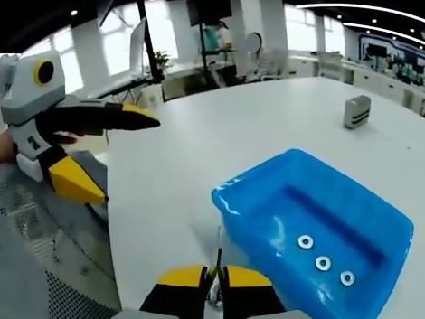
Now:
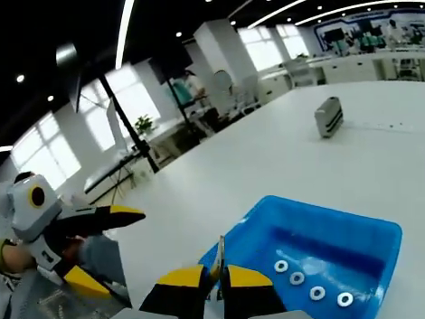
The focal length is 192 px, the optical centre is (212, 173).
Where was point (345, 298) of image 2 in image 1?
[348, 277]
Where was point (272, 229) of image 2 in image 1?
[287, 186]
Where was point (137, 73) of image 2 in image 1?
[170, 10]
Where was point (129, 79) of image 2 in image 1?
[161, 12]
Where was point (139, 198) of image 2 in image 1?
hidden
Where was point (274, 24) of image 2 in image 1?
[322, 14]
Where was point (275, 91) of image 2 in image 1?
[299, 73]
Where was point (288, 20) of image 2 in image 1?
[338, 17]
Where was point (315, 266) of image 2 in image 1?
[324, 235]
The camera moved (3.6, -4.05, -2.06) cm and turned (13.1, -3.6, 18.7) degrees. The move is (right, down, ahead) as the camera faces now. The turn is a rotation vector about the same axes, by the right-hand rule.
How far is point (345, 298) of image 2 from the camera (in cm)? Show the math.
Match in image 1: (348, 277)
Lens distortion: too large to triangulate
Depth by eye ≈ 11.3 cm
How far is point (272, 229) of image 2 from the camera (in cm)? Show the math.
Match in image 1: (287, 186)
Lens distortion: too large to triangulate
Depth by eye ≈ 22.7 cm
